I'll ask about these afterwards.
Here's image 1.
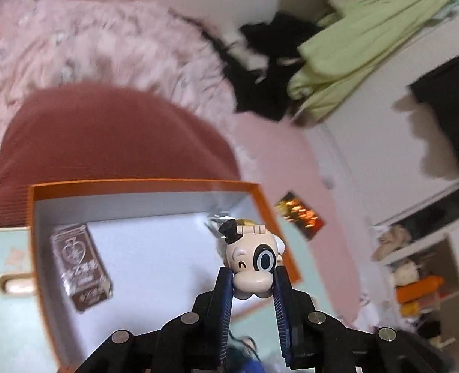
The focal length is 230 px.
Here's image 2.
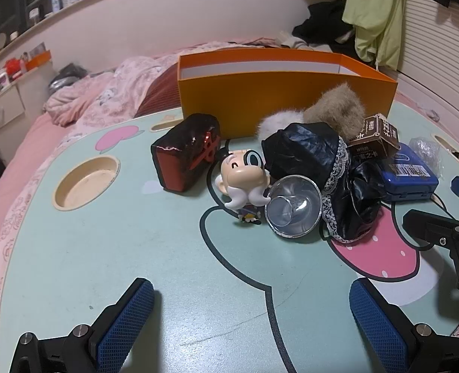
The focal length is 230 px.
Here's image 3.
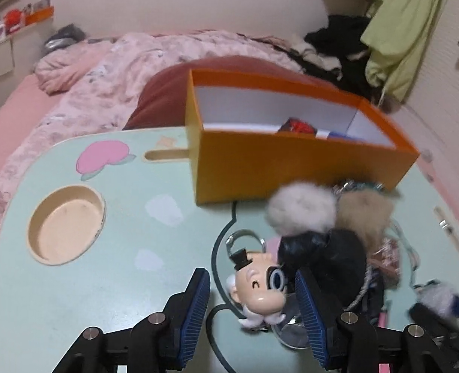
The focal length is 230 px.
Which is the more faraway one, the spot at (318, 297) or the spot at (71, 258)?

the spot at (71, 258)

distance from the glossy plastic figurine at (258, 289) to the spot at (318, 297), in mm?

35 millimeters

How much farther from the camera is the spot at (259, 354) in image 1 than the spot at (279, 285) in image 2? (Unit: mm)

96 millimeters

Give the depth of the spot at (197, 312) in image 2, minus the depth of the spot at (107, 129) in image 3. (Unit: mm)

-314 millimeters

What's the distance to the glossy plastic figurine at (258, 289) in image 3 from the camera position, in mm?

107 millimeters

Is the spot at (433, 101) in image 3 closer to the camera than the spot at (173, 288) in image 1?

no

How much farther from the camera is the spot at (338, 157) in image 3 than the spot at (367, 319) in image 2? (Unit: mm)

91 millimeters

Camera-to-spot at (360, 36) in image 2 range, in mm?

790 millimeters

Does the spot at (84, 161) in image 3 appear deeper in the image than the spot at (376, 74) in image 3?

no

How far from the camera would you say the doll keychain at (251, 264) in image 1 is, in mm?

117 millimeters

